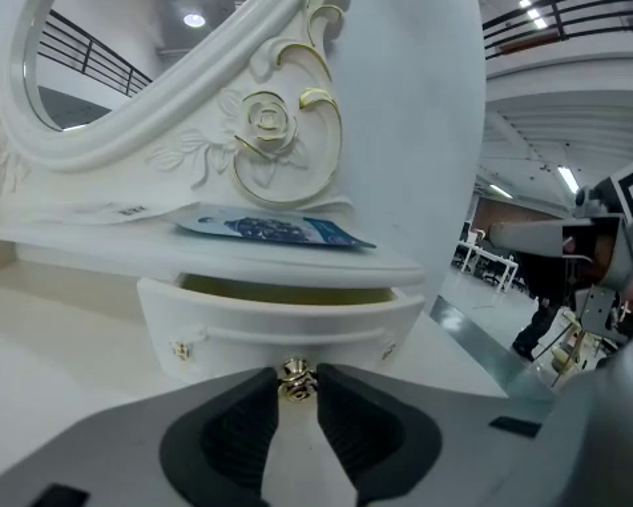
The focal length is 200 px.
The gold knob @ column 294, row 382 appears at a camera distance of 94 mm.
In this photo, of the drawer @ column 258, row 326 and the spot at column 442, row 230, the one closer to the camera is the drawer @ column 258, row 326.
Relative to the camera, the spot at column 420, row 276 sits at a depth of 136 mm.
Given the spot at column 254, row 330 and the spot at column 121, row 297, the farther one from the lens is the spot at column 121, row 297.
The distance from the camera to the spot at column 266, row 204 is 210 mm.
